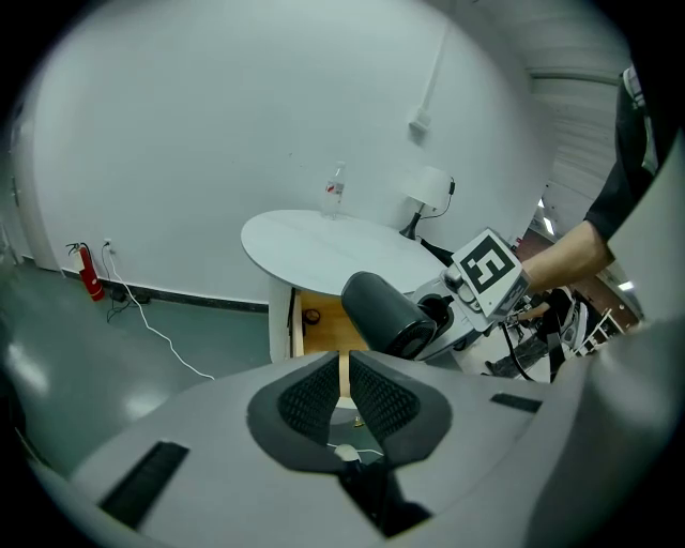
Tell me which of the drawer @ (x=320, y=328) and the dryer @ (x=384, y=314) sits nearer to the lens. dryer
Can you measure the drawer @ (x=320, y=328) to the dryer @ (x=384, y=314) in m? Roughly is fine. 0.37
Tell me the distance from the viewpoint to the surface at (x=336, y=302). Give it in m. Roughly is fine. 0.53
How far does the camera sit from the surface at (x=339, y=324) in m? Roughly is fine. 0.52
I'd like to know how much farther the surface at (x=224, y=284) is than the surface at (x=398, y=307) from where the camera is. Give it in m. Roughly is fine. 0.72
